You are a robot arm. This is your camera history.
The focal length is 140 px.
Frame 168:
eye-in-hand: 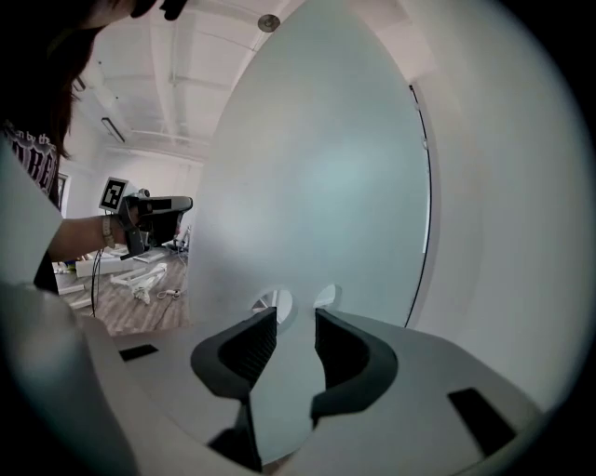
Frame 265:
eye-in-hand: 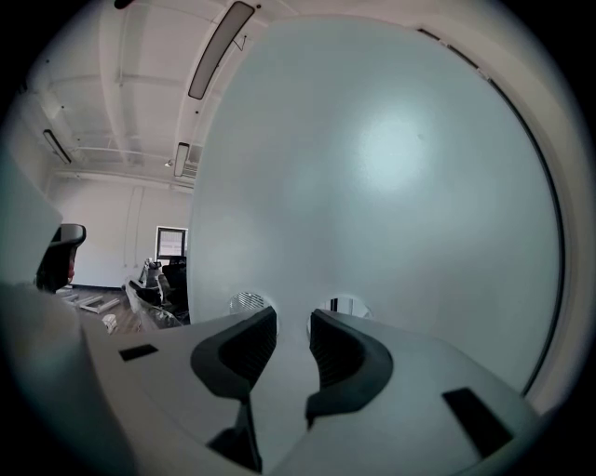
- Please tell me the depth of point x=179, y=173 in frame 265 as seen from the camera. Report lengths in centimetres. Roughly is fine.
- About 239 cm
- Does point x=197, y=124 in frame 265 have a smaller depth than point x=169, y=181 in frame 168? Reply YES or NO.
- YES
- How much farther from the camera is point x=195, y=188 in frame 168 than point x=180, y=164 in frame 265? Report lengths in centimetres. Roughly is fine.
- 150 cm
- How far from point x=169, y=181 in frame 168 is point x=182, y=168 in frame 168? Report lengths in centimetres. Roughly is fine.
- About 58 cm
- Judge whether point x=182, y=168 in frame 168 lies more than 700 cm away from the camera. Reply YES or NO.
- NO
